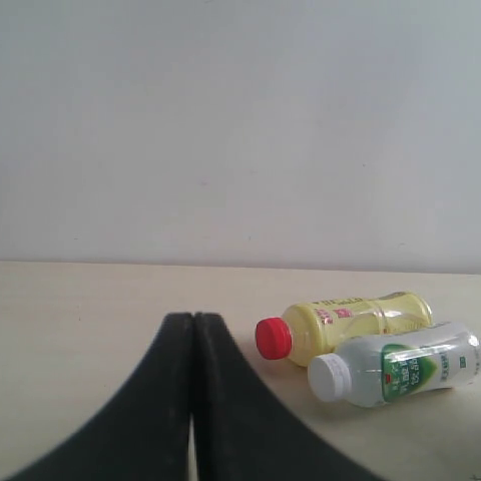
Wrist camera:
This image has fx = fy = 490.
1. Horizontal and vertical move so the jaws point at the green label at (407, 370), in inches? Answer in a sentence.
In the wrist camera view, aligning the jaws with the green label at (407, 370) takes a move of 7.5 inches right and 8.4 inches down.
2. what correction lines the end effector up with the white bottle at (371, 371)? horizontal and vertical
Give it in inches. Answer in a sentence.
To line the gripper up with the white bottle at (371, 371), it should move 6.1 inches right and 8.1 inches down.
3. How far forward of the tool tip is the yellow bottle at (311, 328), along the tool axis, in inches? Answer in a sentence.
Along where the gripper points, the separation between its tips and the yellow bottle at (311, 328) is 12.6 inches.
4. Lateral offset, tool tip to the red cap at (273, 338), in inches? Answer in a sentence.
The lateral shift required before the jaws line up with the red cap at (273, 338) is 3.1 inches right.
5. Tell me the along-axis distance from the gripper's tips to the white bottle at (371, 371). Give it in inches. Answer in a sentence.
The approach depth from the fingertips to the white bottle at (371, 371) is about 10.3 inches.
6. Which direction and how far sideways to align the fingertips with the yellow bottle at (311, 328), in inches? Answer in a sentence.
Compared with the fingertips, the yellow bottle at (311, 328) sits off to the side by 4.5 inches right.
